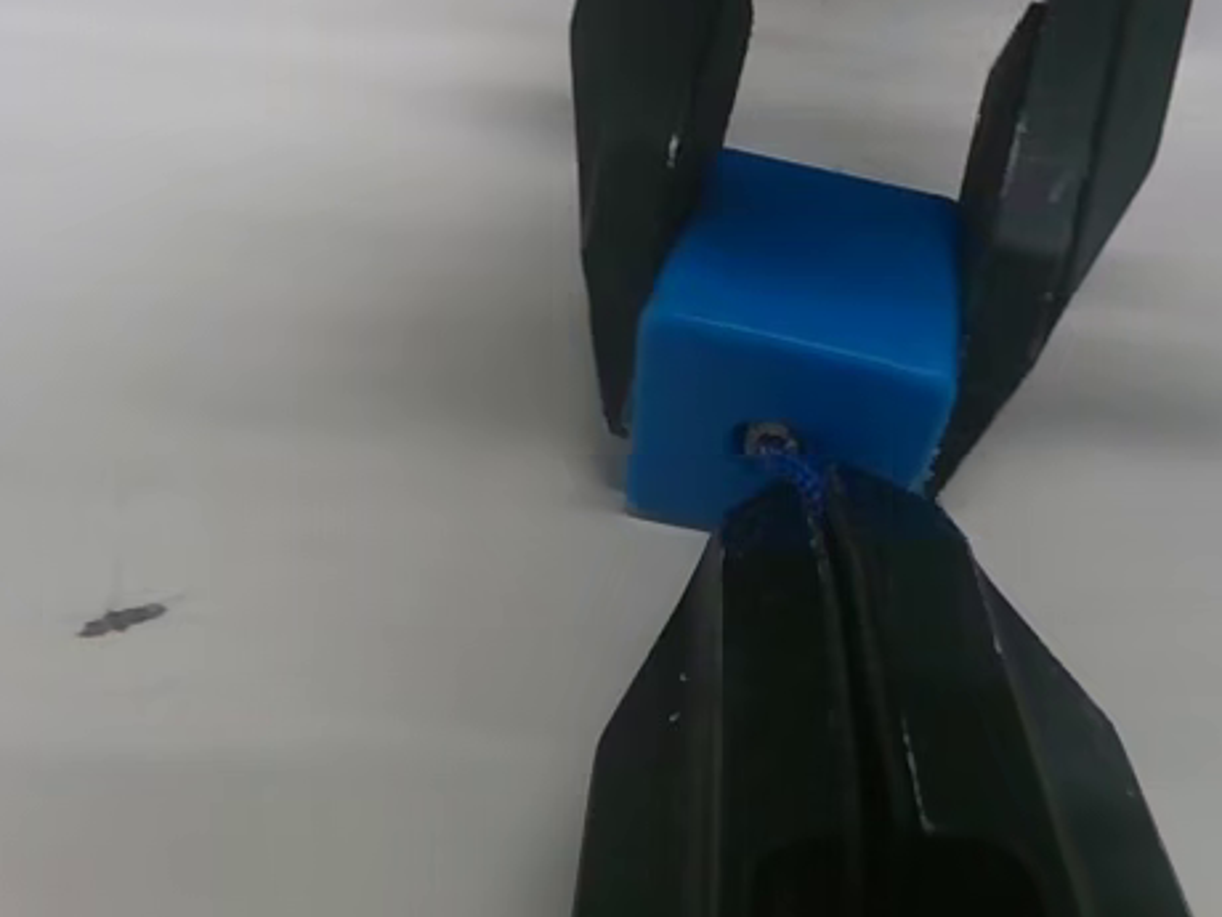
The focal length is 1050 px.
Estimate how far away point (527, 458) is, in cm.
11.6
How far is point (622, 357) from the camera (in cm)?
10.9
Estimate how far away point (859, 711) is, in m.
0.064
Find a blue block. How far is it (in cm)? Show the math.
Location: (803, 312)
Edge pixels: (639, 332), (958, 362)
Span in pixels = √((958 - 639)² + (362 - 332)²) = 320 px
True span ≈ 2.9 cm
Distance from the camera = focal length · true span / span in pixels = 1050 · 2.9 / 320 = 9.5 cm
